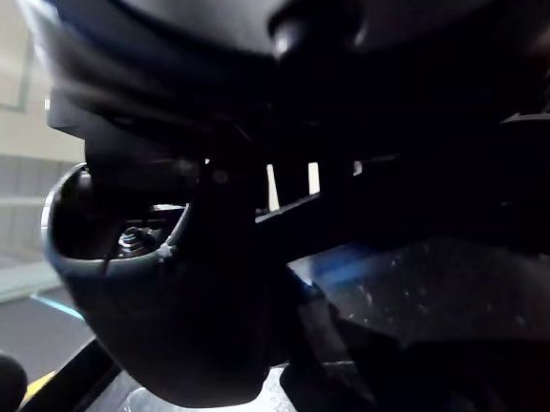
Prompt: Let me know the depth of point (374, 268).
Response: From where the picture was taken, point (374, 268) is about 3.1 inches away.

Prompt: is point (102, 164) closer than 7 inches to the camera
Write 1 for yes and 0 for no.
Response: 1

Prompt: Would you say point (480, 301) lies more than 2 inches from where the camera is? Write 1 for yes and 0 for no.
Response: 1

